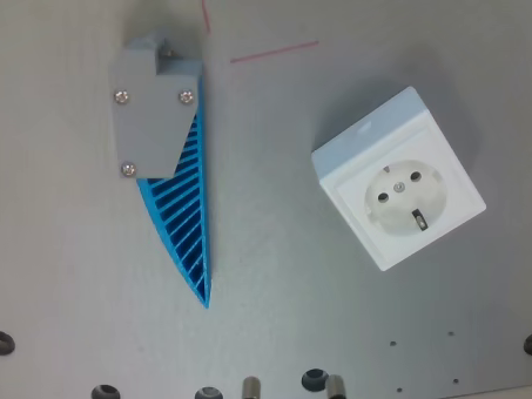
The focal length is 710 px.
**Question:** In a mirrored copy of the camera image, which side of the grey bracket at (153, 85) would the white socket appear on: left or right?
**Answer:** left

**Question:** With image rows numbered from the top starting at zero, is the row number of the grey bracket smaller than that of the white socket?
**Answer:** yes

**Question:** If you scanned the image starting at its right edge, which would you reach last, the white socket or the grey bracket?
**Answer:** the grey bracket

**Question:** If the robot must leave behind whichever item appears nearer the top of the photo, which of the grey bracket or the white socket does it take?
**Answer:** the white socket

